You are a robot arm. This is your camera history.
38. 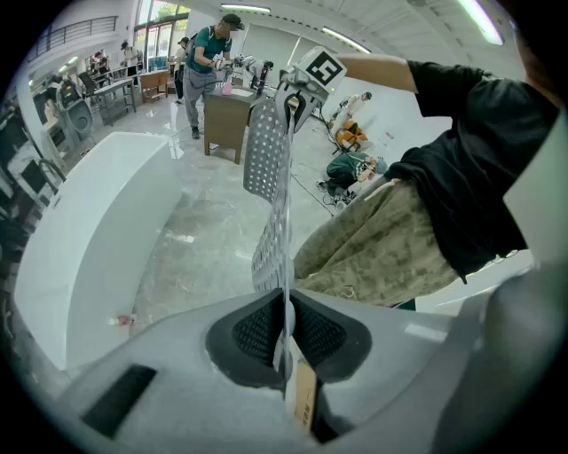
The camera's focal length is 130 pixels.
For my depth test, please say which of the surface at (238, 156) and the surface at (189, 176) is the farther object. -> The surface at (238, 156)
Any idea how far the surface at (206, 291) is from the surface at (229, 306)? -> Approximately 98.9cm
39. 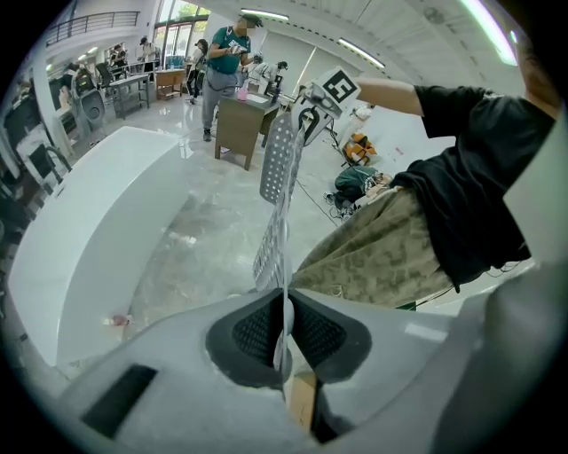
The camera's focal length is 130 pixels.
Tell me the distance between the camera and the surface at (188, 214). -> Approximately 100.4cm
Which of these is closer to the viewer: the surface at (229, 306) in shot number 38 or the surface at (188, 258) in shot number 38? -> The surface at (229, 306) in shot number 38
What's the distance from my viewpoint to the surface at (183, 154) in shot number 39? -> Approximately 129.2cm
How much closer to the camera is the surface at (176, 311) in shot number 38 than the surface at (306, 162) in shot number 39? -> 151.0cm
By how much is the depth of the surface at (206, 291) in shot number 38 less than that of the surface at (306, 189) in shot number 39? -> 98.1cm
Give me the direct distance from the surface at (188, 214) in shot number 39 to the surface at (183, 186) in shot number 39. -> Approximately 23.7cm
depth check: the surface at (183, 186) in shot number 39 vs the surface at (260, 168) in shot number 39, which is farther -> The surface at (260, 168) in shot number 39
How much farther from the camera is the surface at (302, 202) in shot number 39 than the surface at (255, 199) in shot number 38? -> 27.3cm
